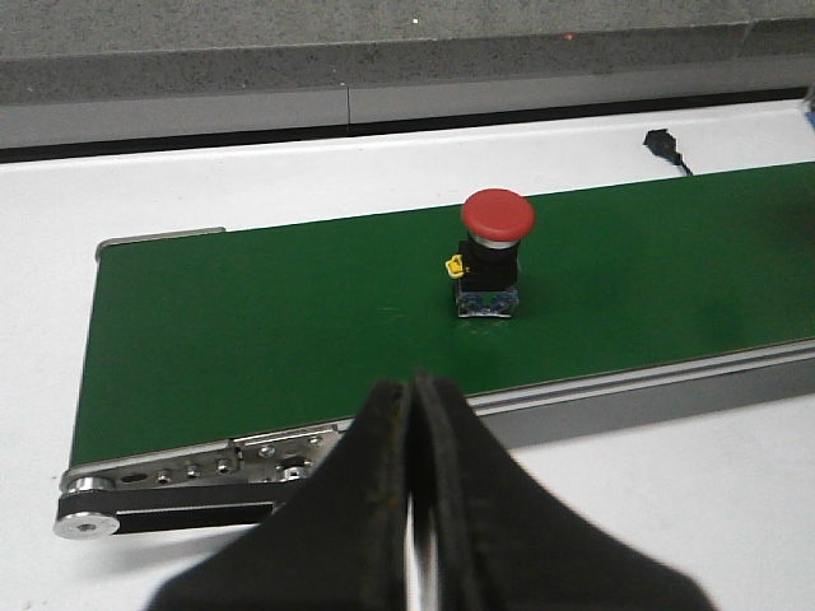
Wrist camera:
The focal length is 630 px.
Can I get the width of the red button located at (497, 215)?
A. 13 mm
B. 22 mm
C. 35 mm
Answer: C
